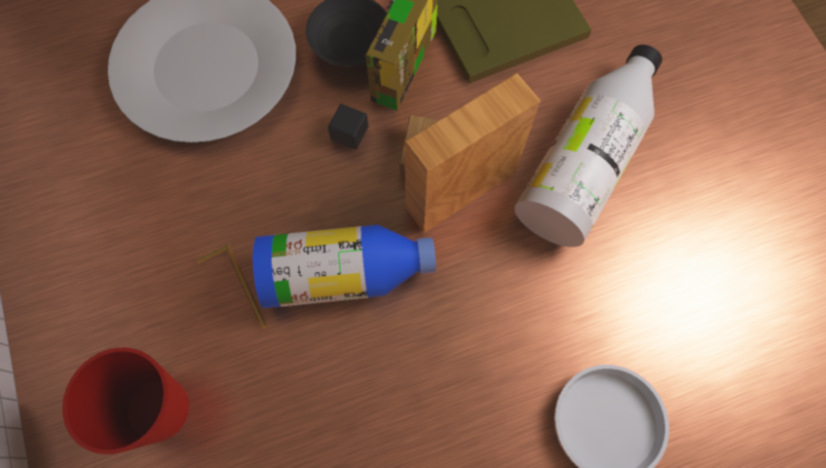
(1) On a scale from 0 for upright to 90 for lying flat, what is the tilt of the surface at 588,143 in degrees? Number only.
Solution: 81
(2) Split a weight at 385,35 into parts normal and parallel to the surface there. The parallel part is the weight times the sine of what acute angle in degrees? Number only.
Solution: 0
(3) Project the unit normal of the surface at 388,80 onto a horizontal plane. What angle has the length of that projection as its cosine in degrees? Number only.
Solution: 0
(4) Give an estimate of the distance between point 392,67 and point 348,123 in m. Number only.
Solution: 0.07
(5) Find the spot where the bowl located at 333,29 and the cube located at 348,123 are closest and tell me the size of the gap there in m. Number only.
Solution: 0.04
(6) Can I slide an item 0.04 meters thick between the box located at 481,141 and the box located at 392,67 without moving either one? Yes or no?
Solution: yes
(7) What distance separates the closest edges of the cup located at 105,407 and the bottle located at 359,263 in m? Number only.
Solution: 0.09
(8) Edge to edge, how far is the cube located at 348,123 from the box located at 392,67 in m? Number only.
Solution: 0.03
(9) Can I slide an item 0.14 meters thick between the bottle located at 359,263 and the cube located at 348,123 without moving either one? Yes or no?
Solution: no
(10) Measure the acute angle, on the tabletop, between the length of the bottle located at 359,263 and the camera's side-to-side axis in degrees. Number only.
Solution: 6
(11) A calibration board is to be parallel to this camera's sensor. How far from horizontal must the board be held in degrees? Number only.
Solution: 20
